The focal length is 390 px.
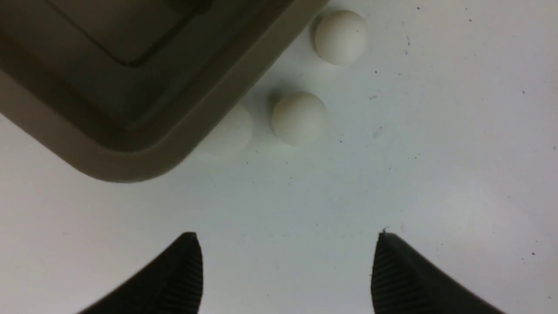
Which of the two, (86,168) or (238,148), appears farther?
(238,148)

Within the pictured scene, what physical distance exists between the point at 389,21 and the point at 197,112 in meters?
0.242

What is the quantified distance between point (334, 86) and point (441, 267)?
0.176 meters

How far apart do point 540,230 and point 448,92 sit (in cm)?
15.4

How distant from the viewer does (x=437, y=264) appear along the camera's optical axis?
0.330m

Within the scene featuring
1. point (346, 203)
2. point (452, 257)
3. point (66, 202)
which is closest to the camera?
point (66, 202)

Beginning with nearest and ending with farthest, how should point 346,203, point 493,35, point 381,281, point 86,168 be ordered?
point 381,281 → point 86,168 → point 346,203 → point 493,35

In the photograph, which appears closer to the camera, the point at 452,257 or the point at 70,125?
the point at 70,125

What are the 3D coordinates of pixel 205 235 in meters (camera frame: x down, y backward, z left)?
(0.050, -0.267, 0.051)

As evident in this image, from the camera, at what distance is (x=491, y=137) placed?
1.197 feet

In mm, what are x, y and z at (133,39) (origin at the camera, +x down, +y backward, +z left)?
(-81, -263, 98)

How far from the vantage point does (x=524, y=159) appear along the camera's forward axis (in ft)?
1.214

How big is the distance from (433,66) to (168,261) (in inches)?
13.07

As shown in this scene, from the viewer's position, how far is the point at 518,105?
37.9 cm

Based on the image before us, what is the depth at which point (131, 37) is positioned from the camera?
262mm

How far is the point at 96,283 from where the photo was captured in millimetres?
242

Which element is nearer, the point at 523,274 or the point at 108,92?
the point at 108,92

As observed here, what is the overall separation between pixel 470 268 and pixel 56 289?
0.313m

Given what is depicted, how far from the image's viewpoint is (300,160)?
0.979ft

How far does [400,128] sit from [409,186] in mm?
50

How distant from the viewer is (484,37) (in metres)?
0.383

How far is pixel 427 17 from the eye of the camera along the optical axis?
36.8 centimetres

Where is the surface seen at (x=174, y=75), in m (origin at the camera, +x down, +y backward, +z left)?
(-0.059, -0.269, 0.072)
